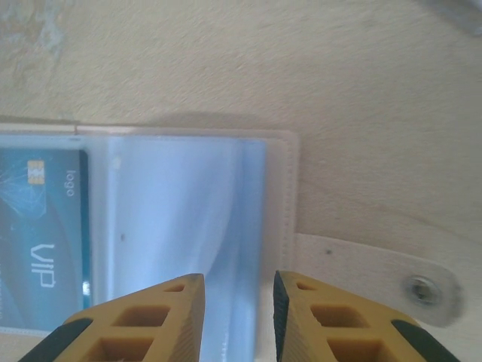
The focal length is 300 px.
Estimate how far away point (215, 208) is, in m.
0.13
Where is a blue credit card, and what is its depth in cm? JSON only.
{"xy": [44, 182], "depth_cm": 13.6}
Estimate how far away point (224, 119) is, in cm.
12.6
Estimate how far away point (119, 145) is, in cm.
13.2
